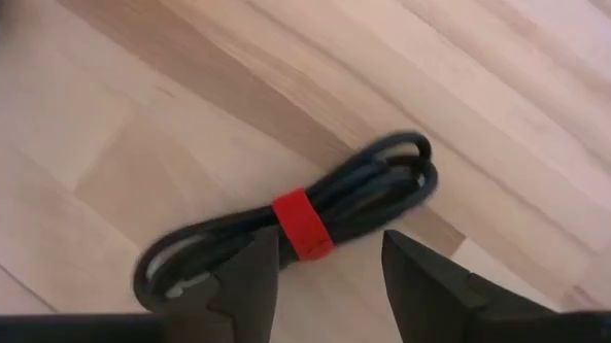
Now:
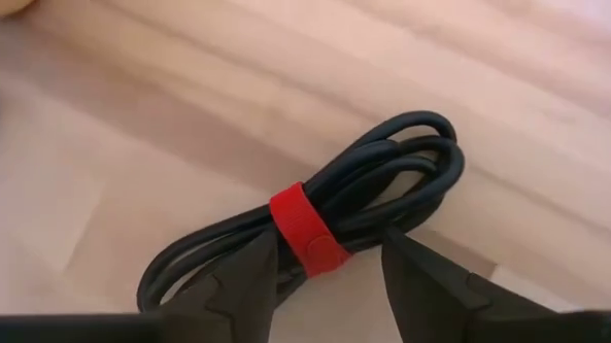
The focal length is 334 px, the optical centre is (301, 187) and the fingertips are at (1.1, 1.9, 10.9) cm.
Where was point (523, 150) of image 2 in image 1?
[502, 148]
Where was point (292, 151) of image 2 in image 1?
[313, 116]
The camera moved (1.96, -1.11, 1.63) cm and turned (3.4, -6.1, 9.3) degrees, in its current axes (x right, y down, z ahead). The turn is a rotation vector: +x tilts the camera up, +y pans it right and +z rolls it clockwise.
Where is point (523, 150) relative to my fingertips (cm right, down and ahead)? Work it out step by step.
Match in image 1: (502, 148)
Lens distortion: small
With the camera's turn undone = (502, 148) rotated by (-3.4, 6.1, -9.3) degrees = (544, 129)
Disparity in x = 544 - 523 = 21 px
Pixels from centre = 544 - 301 = 243 px
Depth = (focal length * move right - pixels from centre * move ahead) / disparity = (334 * 1.96 - 243 * 1.63) / 21 = (654.64 - 396.09) / 21 = 258.55 / 21 = 12.3 cm
Right of the camera = (x - centre x) * depth / focal length = (523 - 301) * 12.3 / 334 = 8.2 cm
Down from the camera = (y - centre y) * depth / focal length = (150 - 187) * 12.3 / 334 = -1.4 cm
From the fingertips = (right, down, depth) - fingertips = (8.2, -1.4, 12.3) - (1.1, 1.9, 10.9) = (7.1, -3.3, 1.4) cm
Is that point where the fingertips would close? no
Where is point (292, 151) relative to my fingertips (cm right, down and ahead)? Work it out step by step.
Match in image 1: (313, 116)
Lens distortion: small
With the camera's turn undone = (313, 116) rotated by (-3.4, 6.1, -9.3) degrees = (338, 132)
Disparity in x = 338 - 292 = 46 px
Pixels from centre = 338 - 301 = 37 px
Depth = (focal length * move right - pixels from centre * move ahead) / disparity = (334 * 1.96 - 37 * 1.63) / 46 = (654.64 - 60.31) / 46 = 594.33 / 46 = 12.9 cm
Right of the camera = (x - centre x) * depth / focal length = (292 - 301) * 12.9 / 334 = -0.3 cm
Down from the camera = (y - centre y) * depth / focal length = (151 - 187) * 12.9 / 334 = -1.4 cm
From the fingertips = (right, down, depth) - fingertips = (-0.3, -1.4, 12.9) - (1.1, 1.9, 10.9) = (-1.4, -3.3, 2.0) cm
Is that point where the fingertips would close? no
